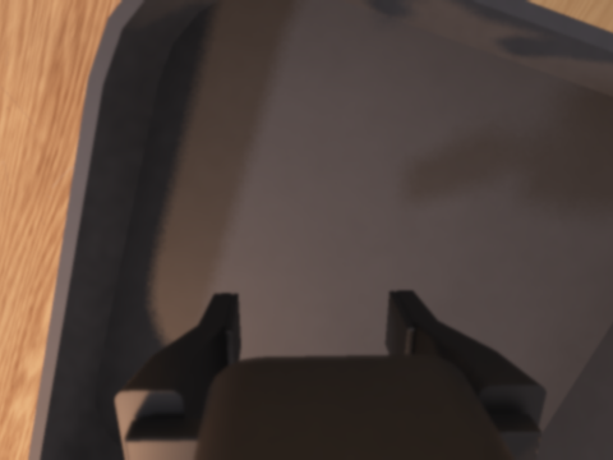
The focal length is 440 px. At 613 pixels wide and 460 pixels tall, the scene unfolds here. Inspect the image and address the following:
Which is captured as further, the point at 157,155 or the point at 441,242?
the point at 441,242

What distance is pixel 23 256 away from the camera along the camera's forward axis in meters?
0.230

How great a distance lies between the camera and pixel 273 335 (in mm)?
251

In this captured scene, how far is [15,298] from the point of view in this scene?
23.8cm

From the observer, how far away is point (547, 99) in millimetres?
216

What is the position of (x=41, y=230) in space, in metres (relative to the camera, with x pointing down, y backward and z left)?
(0.000, -0.226, 0.140)

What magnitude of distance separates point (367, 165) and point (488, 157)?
2.36 inches

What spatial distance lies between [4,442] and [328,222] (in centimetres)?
25.0

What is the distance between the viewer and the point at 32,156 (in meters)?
0.213

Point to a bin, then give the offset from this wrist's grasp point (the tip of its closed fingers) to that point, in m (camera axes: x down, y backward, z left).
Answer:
(377, 194), offset (-0.047, -0.083, -0.034)

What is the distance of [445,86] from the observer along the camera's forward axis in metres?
0.211

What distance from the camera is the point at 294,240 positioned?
233 millimetres

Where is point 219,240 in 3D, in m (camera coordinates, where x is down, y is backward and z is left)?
(0.006, -0.231, 0.046)

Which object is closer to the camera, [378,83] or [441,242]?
[378,83]

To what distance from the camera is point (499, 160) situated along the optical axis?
8.85 inches

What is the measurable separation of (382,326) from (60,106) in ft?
0.666

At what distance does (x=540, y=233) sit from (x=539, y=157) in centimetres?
4.1
